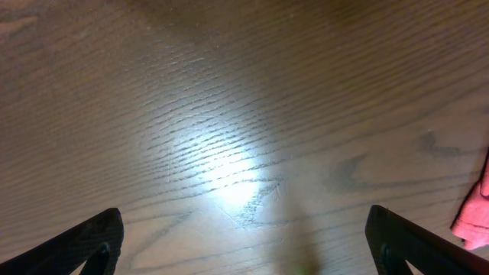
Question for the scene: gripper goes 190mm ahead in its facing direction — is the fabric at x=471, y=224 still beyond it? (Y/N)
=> N
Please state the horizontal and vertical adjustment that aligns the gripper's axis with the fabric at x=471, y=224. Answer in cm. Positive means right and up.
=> (22.2, -10.7)
